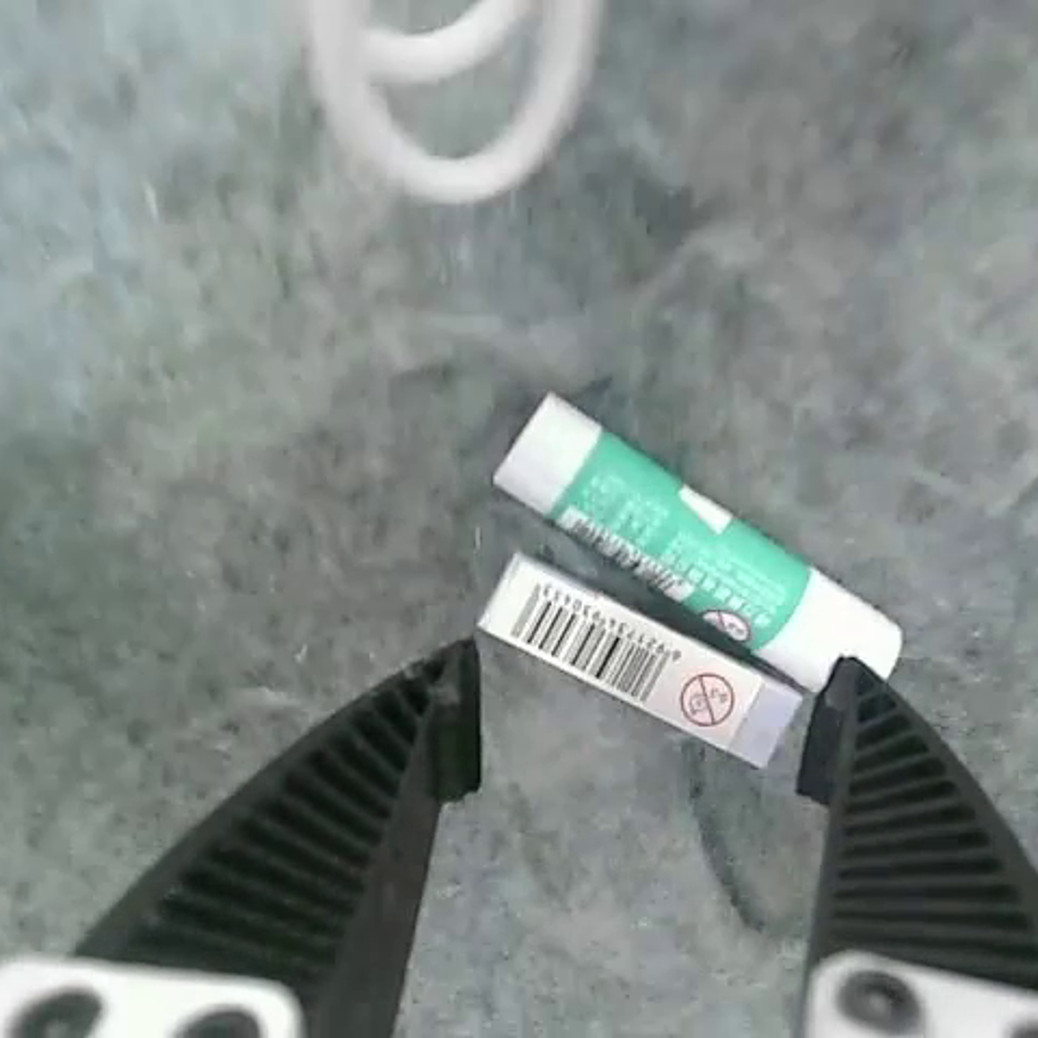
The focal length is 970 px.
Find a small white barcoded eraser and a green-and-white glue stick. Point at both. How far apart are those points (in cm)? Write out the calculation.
Small white barcoded eraser: pixel (634, 656), depth ≈ 17.6 cm
Green-and-white glue stick: pixel (695, 552), depth ≈ 17.5 cm
Offset in the image plane ≈ 2.2 cm
Depth offset = 17.6 − 17.5 = 0.1 cm
Total distance = √(offset in the image plane² + depth offset²) = √(2.2² + 0.1²) = 2.2 cm
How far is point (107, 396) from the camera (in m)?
0.183
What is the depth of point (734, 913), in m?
0.194
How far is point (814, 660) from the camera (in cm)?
17.9
